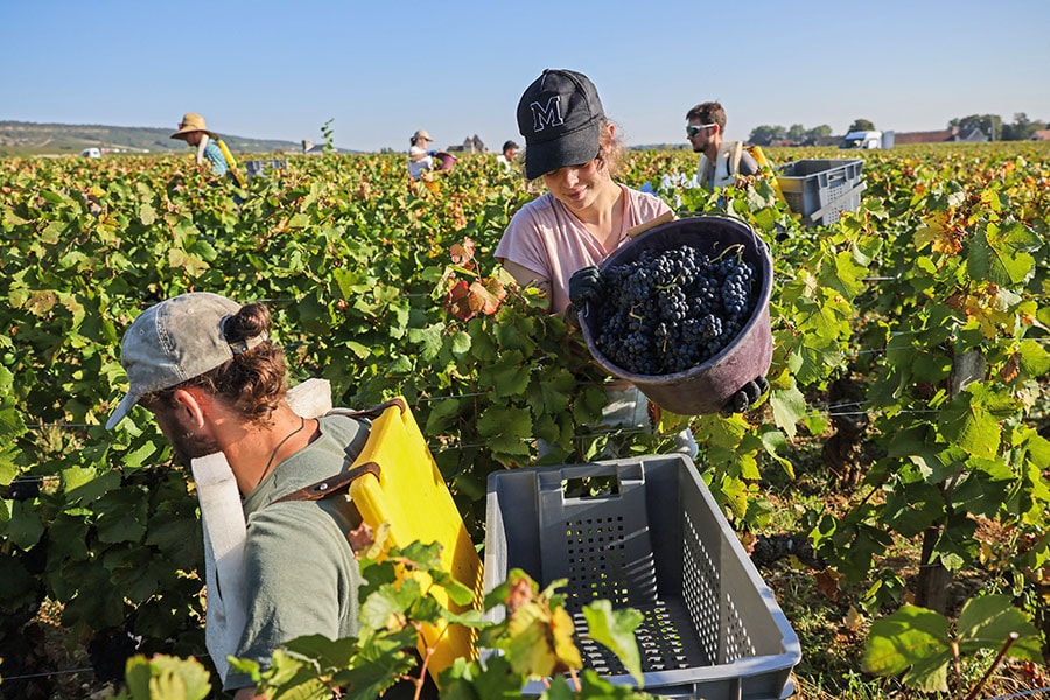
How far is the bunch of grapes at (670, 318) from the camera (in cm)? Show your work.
Endpoints: (581, 309), (754, 309)
Actual size: about 36.0 cm
Apparent size = 754 - 581 = 173 px
Focal length: about 820 px
Distance = focal length * actual size / apparent size = 820 * 36.0 / 173 = 170.6 cm
